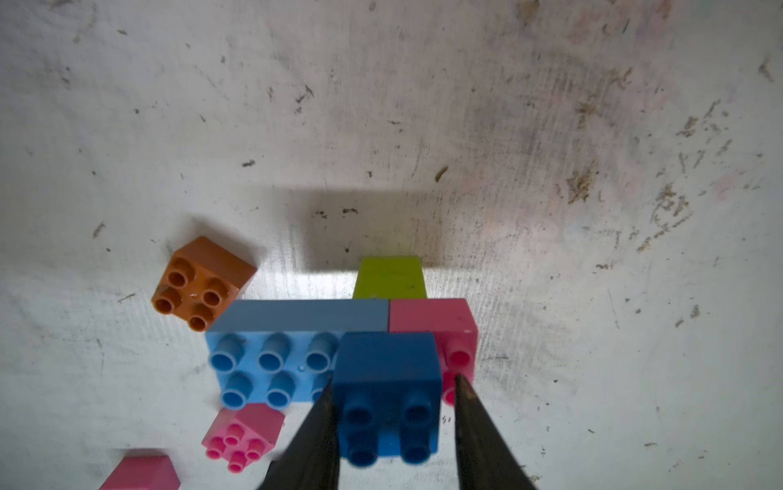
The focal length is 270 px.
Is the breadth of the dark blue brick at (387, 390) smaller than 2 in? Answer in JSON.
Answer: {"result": true}
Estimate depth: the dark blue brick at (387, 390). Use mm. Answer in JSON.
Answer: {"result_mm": 77}
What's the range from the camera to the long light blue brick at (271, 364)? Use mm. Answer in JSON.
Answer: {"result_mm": 95}
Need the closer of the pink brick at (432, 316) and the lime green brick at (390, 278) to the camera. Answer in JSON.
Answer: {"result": "pink brick"}
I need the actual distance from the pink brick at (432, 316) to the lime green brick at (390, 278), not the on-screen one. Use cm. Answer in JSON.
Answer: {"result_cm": 3.6}
